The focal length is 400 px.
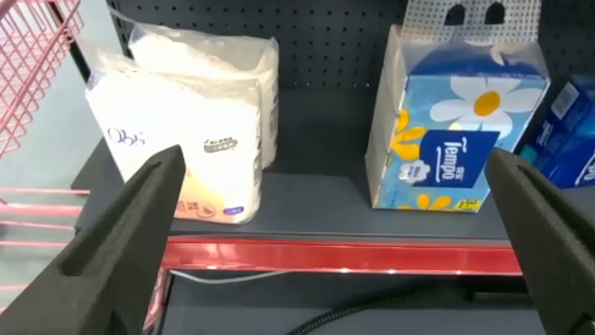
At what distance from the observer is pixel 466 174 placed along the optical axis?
1.482 ft

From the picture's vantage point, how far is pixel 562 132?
0.47 meters

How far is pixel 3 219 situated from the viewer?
1.01 meters

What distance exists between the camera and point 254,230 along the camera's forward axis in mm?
478

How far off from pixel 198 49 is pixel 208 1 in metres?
0.17

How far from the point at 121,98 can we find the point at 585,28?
25.02 inches

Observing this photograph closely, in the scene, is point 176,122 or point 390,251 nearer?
point 176,122

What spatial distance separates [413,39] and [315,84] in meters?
0.28

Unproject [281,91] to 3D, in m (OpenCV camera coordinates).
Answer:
(-0.025, -0.123, 0.655)

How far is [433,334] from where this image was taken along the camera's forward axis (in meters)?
0.78

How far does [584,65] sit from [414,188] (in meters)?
0.40

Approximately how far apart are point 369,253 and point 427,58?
0.760ft

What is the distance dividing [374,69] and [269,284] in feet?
1.60

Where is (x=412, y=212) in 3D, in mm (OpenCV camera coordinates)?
(145, 56, 502)

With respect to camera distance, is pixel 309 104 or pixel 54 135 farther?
pixel 54 135

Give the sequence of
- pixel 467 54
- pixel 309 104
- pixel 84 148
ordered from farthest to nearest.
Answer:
1. pixel 84 148
2. pixel 309 104
3. pixel 467 54

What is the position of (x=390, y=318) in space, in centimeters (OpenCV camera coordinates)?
(18.7, 30.3, 80.1)

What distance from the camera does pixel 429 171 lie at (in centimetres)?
44.8

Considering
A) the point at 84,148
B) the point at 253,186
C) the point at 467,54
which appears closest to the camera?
the point at 467,54

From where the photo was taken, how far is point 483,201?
0.49 meters

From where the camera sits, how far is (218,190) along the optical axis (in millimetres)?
439

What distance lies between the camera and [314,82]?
653 mm

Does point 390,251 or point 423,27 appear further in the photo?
point 390,251
